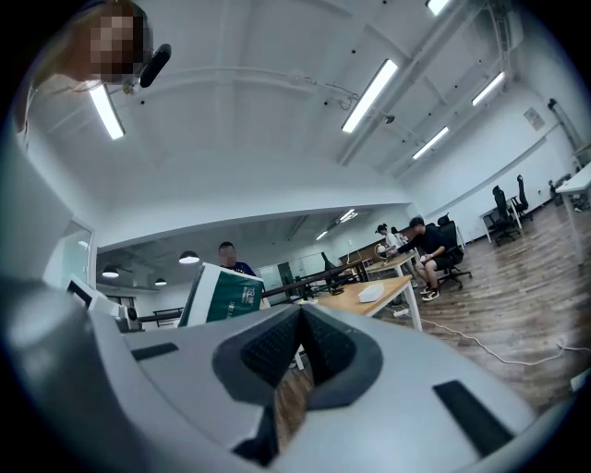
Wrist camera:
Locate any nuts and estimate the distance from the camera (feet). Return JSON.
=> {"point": null, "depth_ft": null}
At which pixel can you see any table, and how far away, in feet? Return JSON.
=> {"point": [346, 300], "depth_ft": 4}
